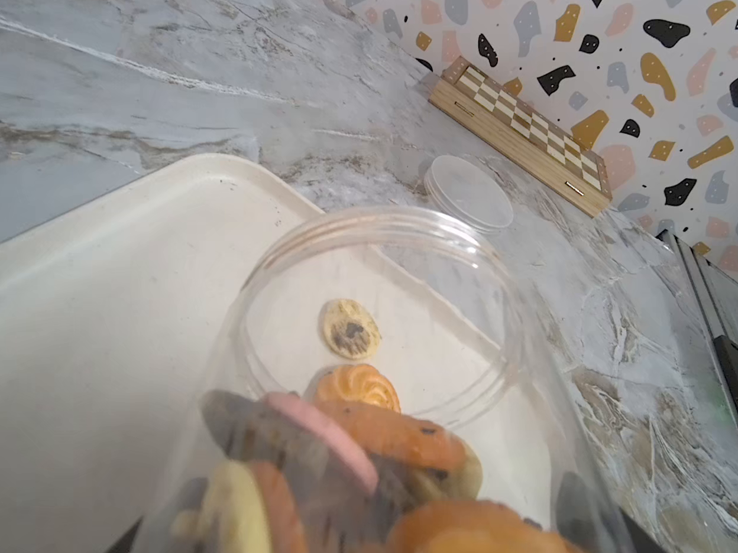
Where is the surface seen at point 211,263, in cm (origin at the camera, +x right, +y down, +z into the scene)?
(-7.5, -0.6, 19.5)

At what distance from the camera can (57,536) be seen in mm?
119

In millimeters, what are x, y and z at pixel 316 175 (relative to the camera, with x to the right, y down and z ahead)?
(-37, -67, 280)

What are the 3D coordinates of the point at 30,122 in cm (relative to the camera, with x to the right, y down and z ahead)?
(-16.7, -7.2, 20.4)

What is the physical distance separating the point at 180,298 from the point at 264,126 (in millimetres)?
155

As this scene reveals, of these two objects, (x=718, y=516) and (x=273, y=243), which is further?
(x=718, y=516)

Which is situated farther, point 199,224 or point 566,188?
point 566,188

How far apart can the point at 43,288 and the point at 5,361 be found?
29 mm

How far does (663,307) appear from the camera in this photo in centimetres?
40.4

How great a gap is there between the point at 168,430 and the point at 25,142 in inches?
5.99

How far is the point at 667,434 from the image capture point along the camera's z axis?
0.913 ft

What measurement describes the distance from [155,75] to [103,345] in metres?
0.19

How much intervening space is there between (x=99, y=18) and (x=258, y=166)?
0.16 m

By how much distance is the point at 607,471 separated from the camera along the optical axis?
232mm

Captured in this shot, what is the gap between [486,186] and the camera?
0.38 m

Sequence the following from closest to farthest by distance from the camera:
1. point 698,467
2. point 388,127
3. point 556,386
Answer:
1. point 556,386
2. point 698,467
3. point 388,127

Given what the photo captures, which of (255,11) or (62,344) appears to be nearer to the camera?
(62,344)

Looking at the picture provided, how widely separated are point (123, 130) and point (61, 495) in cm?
17.7

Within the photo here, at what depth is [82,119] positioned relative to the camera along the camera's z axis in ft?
0.72

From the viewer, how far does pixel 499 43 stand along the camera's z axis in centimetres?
52.8

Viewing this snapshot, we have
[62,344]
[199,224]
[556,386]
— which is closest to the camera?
[62,344]

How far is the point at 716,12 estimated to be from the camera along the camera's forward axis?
429mm

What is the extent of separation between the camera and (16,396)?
0.13 m
